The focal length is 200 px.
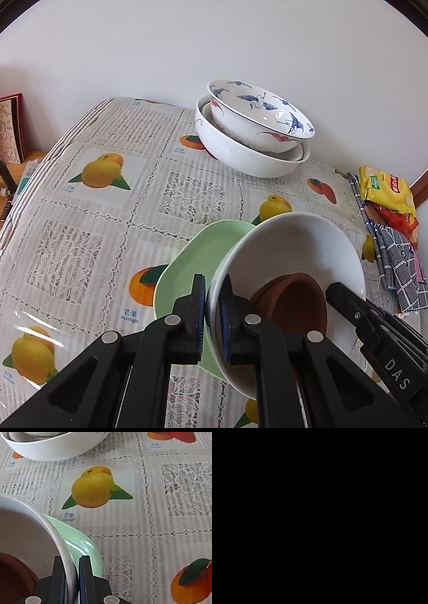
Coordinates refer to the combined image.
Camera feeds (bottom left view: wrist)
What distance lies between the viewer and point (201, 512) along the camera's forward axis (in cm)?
22.5

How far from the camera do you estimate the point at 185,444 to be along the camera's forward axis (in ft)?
0.945

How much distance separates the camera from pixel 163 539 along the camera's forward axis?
216 mm

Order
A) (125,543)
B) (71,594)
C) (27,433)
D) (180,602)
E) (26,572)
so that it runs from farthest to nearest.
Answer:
1. (27,433)
2. (125,543)
3. (180,602)
4. (26,572)
5. (71,594)

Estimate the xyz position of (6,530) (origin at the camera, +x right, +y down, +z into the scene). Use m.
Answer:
(-0.072, 0.010, 0.133)

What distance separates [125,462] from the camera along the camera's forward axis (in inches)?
10.92

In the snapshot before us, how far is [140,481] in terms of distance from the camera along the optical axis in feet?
0.842

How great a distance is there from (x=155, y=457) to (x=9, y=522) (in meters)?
0.222

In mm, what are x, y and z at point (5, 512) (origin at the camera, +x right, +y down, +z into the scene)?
(-68, -3, 125)

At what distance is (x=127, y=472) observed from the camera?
0.266 metres

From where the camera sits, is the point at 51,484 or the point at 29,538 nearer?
the point at 29,538

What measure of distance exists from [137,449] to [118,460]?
0.125ft

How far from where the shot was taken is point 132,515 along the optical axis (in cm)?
23.7

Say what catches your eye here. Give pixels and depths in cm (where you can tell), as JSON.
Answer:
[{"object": "green plate", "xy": [84, 546]}, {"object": "counter", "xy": [182, 490], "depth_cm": 24.4}]

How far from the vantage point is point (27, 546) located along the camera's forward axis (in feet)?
0.438

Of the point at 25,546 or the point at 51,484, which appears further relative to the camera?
the point at 51,484

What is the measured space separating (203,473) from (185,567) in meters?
0.135

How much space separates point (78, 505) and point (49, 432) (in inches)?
4.23
